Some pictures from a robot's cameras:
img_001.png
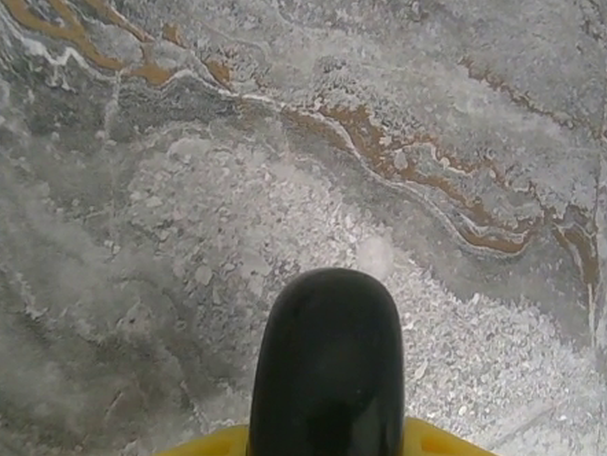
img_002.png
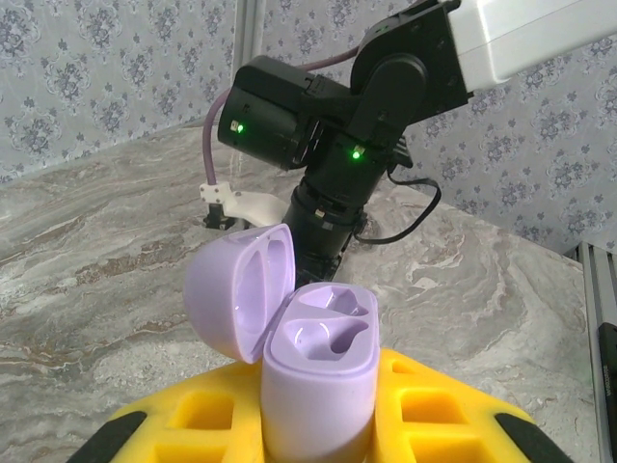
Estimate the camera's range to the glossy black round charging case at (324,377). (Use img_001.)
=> Close to 6.5 cm.
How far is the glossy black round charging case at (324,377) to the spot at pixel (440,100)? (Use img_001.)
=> 11.7 cm or so.
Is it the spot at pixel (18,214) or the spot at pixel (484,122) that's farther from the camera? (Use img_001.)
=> The spot at pixel (484,122) sits farther back.
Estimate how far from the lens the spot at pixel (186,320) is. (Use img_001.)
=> It's about 11.6 cm away.
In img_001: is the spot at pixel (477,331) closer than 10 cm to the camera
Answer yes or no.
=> No.
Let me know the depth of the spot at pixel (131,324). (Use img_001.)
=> Its depth is about 11.0 cm.
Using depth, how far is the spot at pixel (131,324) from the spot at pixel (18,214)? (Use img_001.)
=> Close to 3.0 cm.
